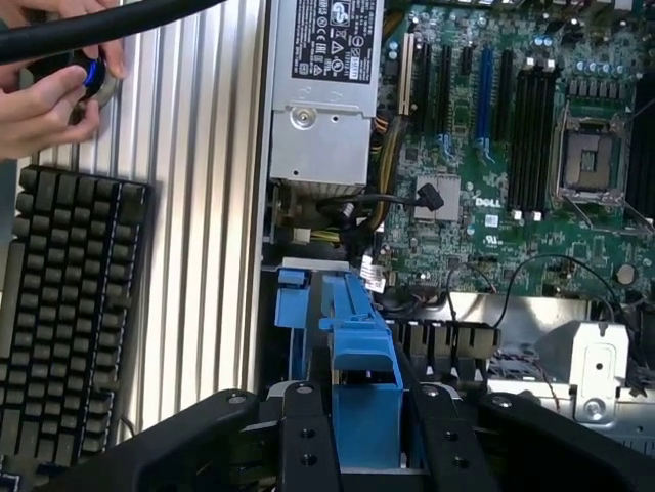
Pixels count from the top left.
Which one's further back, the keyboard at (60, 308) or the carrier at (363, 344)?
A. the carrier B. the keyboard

B.

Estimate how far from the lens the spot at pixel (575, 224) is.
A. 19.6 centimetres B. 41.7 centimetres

B.

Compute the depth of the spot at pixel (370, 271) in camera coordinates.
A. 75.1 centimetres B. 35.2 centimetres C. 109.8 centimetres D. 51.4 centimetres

B.

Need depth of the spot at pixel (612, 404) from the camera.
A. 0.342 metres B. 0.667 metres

A.

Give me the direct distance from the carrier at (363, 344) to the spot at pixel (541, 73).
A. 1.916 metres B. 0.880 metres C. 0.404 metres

C.

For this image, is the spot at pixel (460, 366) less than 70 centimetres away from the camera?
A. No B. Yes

B.

